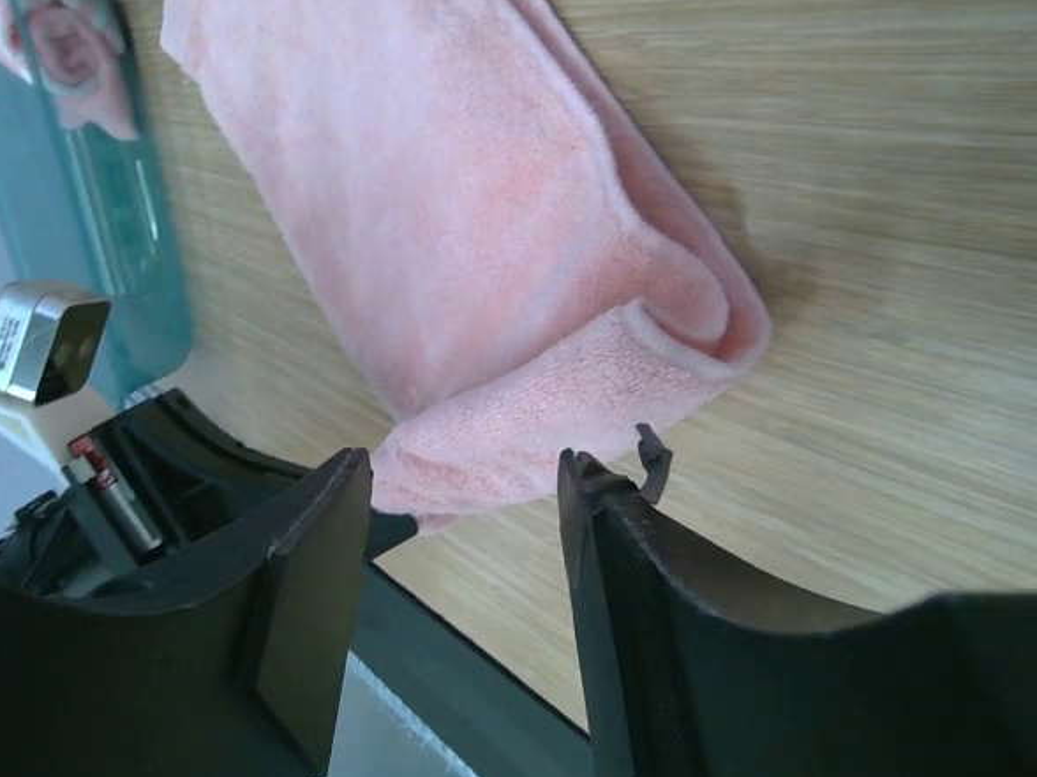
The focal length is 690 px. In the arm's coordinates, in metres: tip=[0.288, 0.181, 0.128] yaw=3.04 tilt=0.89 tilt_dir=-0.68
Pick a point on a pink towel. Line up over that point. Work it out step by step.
Pink towel: at (529, 289)
Spot straight below the gripper: (684, 350)
Offset right in the picture ~ -0.078 m
Offset up in the picture ~ -0.003 m
Picture right, in the arm's axes = (cos(yaw), sin(yaw)) = (cos(3.04), sin(3.04)) = (-0.995, 0.101)
Picture up, in the arm's axes = (-sin(yaw), cos(yaw)) = (-0.101, -0.995)
Move = offset right * picture right + offset up * picture up = -0.078 * (-0.995, 0.101) + (-0.003) * (-0.101, -0.995) = (0.078, -0.005) m
New position = tip + move = (0.288, 0.181) + (0.078, -0.005) = (0.366, 0.176) m
Length of the move = sqrt(0.078**2 + (-0.005)**2) = 0.078 m
Lined up already (within 0.02 m)? 0.078 >= 0.02, so no
